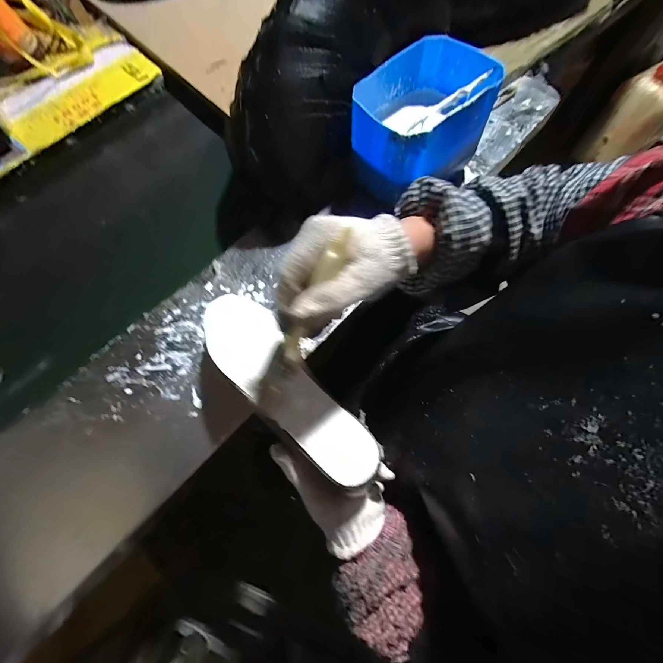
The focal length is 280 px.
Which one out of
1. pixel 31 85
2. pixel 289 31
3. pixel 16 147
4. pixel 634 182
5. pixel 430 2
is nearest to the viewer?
pixel 634 182

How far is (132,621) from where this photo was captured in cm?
53.2

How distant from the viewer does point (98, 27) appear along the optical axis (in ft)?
2.219

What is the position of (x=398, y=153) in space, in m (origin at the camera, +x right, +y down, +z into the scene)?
(0.083, -0.221, 0.348)

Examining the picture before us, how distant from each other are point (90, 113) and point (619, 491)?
927mm

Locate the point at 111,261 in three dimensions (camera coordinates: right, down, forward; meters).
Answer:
(-0.503, -0.159, 0.641)

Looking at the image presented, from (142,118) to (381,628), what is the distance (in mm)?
898

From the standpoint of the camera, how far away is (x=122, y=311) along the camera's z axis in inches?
26.78

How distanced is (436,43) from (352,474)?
563 millimetres

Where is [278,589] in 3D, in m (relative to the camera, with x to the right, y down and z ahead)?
(-0.148, 0.716, 0.779)

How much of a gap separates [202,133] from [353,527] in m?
0.702

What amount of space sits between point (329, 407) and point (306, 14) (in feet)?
1.632

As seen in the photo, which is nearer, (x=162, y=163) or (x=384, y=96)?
(x=384, y=96)

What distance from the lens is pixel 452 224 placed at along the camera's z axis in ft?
0.728

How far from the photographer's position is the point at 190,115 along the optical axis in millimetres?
567

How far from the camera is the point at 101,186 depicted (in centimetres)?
57.7

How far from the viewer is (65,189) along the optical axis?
562 millimetres

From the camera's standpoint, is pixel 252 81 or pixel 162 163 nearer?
pixel 252 81

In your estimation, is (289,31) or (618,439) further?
(289,31)

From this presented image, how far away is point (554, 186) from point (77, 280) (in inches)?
33.83

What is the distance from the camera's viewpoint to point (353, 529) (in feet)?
0.887

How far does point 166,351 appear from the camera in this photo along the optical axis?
1.265ft

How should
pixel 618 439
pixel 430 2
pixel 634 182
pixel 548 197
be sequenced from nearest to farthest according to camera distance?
pixel 618 439 → pixel 634 182 → pixel 548 197 → pixel 430 2
